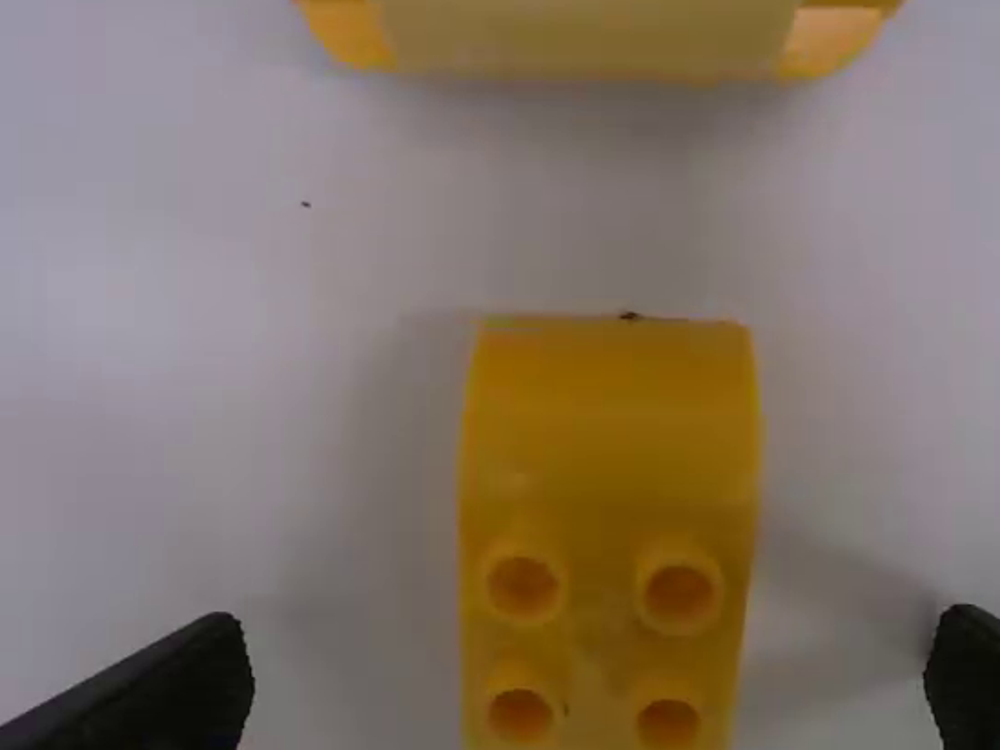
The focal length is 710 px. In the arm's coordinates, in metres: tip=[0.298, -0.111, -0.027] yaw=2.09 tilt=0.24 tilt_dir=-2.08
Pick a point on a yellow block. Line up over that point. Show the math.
Yellow block: pixel (611, 552)
Going straight down, the gripper lands at: (591, 650)
Gap right in the picture ≈ 0.004 m
Gap up in the picture ≈ 0.022 m
Picture right, in the arm's axes = (cos(yaw), sin(yaw)) = (cos(2.09), sin(2.09)) = (-0.496, 0.868)
Picture up, in the arm's axes = (-sin(yaw), cos(yaw)) = (-0.868, -0.496)
Move = gap right × picture right + gap up × picture up = 0.004 × (-0.496, 0.868) + 0.022 × (-0.868, -0.496) = (-0.021, -0.007) m
Goal = tip + move = (0.298, -0.111) + (-0.021, -0.007) = (0.277, -0.118) m
Distance to move = √((-0.021)² + (-0.007)²) = 0.022 m
Already lined up (within 0.02 m)? 0.022 ≥ 0.02, so no
